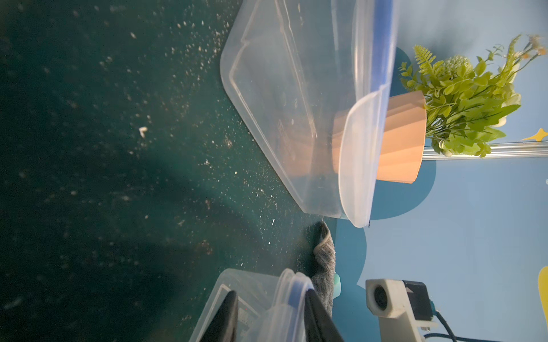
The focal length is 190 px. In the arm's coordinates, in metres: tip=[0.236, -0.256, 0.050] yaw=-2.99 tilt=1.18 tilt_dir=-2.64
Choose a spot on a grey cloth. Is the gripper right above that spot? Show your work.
Grey cloth: at (324, 251)
Spot straight below the gripper: (210, 275)
Gap right in the picture ≈ 0.247 m
Gap up in the picture ≈ -0.091 m, after correcting for the viewing angle (in raw pixels, the point is above the landing spot)
Picture right, in the arm's axes = (cos(yaw), sin(yaw)) = (cos(-2.99), sin(-2.99)) = (-0.989, -0.151)
Picture up, in the arm's axes = (-sin(yaw), cos(yaw)) = (0.151, -0.989)
Move = gap right · picture right + gap up · picture up = 0.247 · (-0.989, -0.151) + (-0.091) · (0.151, -0.989) = (-0.258, 0.053) m
New position = tip + move = (0.236, -0.256) + (-0.258, 0.053) = (-0.022, -0.203) m
Distance to move = √((-0.258)² + 0.053²) = 0.263 m
Lined up (within 0.02 m)? 0.263 ≥ 0.02, so no
